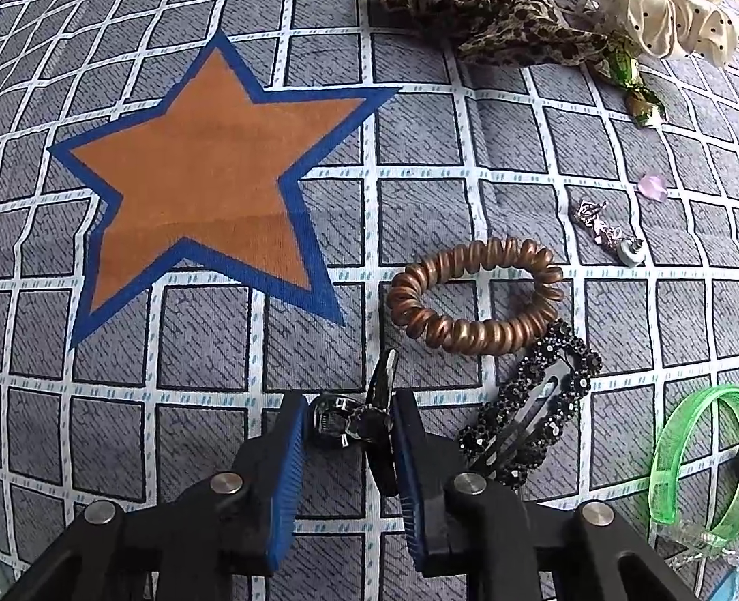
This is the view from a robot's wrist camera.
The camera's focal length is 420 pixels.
I'd like the distance from the camera to the leopard scrunchie seen at x=481, y=6.
Answer: 14.5 cm.
Work out how far the checked cloth seen at x=221, y=428 is from the camera's viewpoint.
Answer: 13.3 cm.
What's the depth to the black beaded snap clip seen at x=536, y=409?
Answer: 13.4 cm.
Depth reading at the surface at x=20, y=295?
Answer: 14.0 cm.
distance camera the surface at x=135, y=458
Answer: 12.8 cm.
Camera distance of the silver earring seen at x=607, y=230?
Answer: 15.4 cm.
The surface at x=425, y=10 — depth?
Answer: 15.9 cm.
